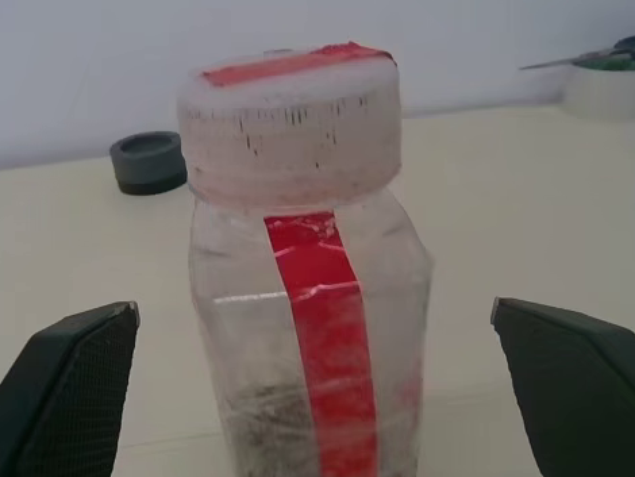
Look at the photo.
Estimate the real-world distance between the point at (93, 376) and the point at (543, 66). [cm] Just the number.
66.3
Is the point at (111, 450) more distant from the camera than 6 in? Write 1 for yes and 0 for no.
0
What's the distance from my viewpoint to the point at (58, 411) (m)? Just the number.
0.062
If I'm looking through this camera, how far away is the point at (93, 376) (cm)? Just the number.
7.4
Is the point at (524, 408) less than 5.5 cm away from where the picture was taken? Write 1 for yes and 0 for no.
0
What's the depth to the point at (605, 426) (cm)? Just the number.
7.2
